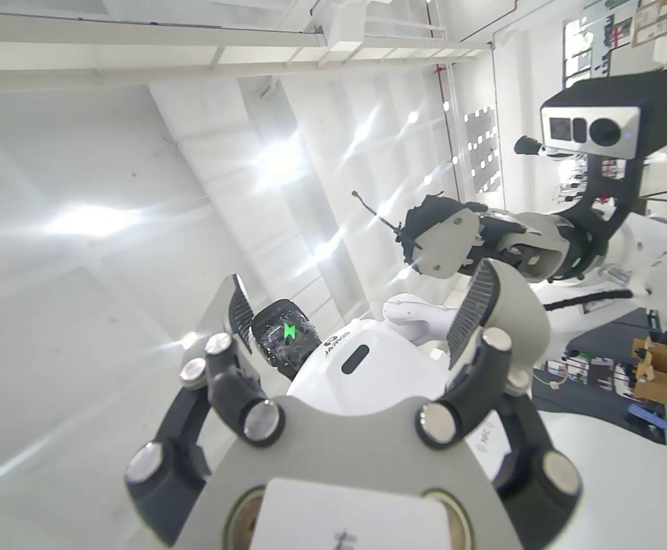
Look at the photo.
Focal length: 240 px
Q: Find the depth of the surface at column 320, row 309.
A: 5.47 m.
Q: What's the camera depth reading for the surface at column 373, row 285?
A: 5.96 m.
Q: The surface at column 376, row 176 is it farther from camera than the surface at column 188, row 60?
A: Yes.
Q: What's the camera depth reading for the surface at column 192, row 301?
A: 4.02 m.
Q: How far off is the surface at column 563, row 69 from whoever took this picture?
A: 4.89 m.
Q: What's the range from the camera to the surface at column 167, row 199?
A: 3.74 m.
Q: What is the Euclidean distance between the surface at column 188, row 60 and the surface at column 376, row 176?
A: 3.95 m.
